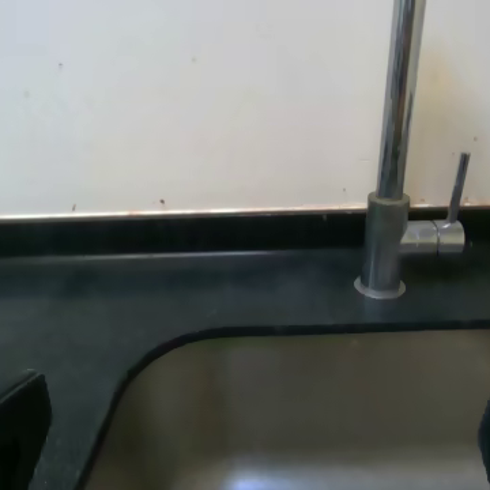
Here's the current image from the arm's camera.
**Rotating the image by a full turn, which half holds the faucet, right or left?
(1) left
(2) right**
2

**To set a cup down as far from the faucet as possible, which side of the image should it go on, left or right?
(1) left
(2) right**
1

